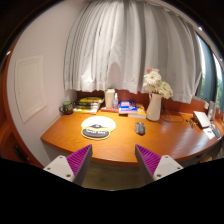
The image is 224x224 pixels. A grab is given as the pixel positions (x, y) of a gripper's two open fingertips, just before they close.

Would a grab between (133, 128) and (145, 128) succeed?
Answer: Yes

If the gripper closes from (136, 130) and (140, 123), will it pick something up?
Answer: No

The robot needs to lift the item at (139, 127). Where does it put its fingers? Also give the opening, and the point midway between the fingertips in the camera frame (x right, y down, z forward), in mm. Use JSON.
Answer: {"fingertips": [[133, 128], [146, 130]], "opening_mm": 87, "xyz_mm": [179, 116, 540]}

